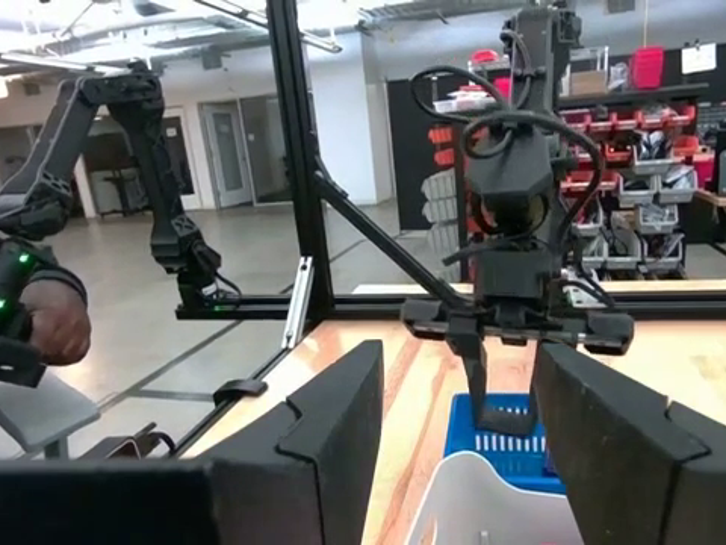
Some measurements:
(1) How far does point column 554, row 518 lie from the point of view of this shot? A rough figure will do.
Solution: 29 cm.
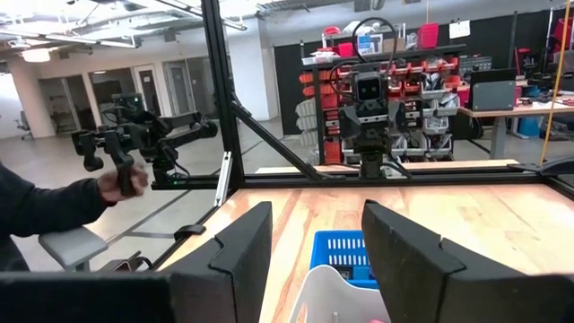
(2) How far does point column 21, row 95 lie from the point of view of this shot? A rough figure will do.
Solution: 455 cm.
